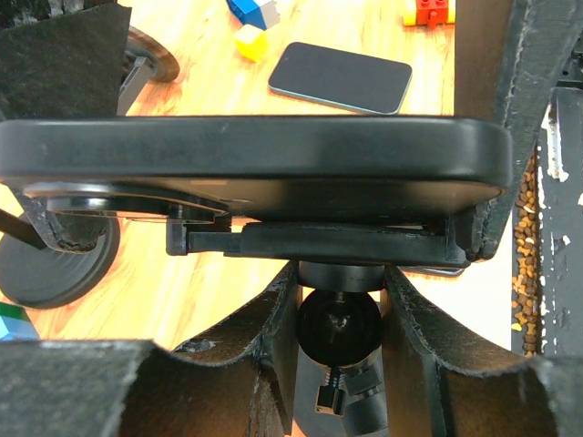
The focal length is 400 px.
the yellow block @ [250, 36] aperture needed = 4 cm
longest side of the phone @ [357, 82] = 15 cm
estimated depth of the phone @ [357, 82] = 41 cm
